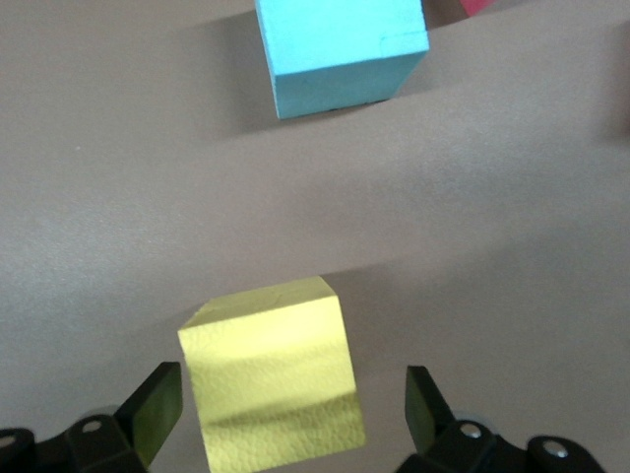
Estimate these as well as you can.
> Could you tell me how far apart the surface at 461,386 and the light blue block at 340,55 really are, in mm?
Roughly 184 mm in a straight line.
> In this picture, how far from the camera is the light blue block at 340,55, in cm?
Close to 14.4 cm.
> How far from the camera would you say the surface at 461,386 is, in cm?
21.6 cm from the camera.
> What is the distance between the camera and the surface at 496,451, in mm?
100 mm from the camera.
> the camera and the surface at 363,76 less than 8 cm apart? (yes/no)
no
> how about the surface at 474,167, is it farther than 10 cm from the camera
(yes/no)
yes
